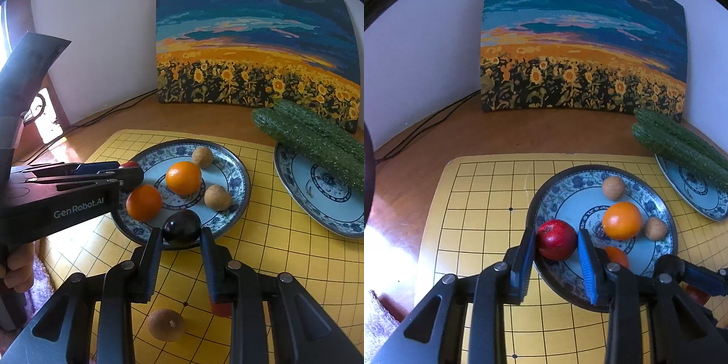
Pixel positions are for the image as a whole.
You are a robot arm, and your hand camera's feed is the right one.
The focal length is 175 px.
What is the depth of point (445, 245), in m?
0.13
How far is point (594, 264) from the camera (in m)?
0.08
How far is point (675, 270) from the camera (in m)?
0.10
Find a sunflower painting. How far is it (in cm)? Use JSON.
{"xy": [582, 66], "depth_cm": 26.6}
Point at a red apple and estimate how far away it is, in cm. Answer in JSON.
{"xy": [557, 239], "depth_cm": 11.5}
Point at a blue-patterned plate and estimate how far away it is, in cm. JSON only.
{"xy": [550, 191], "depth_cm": 16.7}
